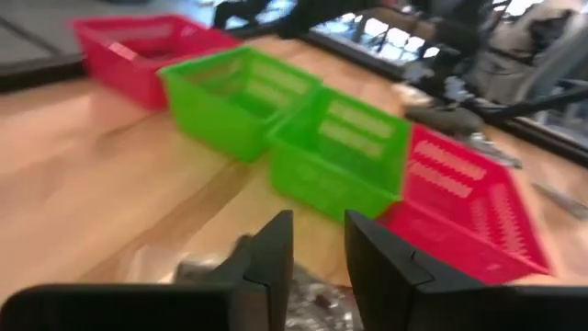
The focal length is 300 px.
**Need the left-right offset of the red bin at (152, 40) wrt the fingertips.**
That's 197 mm to the left.

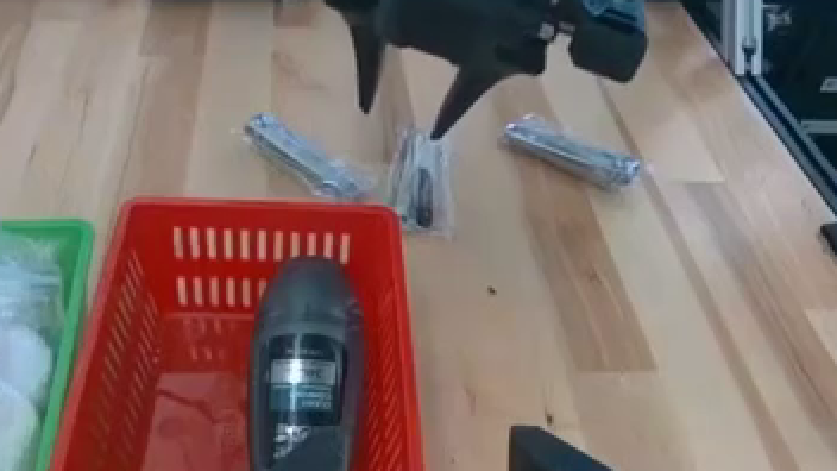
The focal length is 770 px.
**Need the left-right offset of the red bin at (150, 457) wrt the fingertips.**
That's 96 mm to the left.

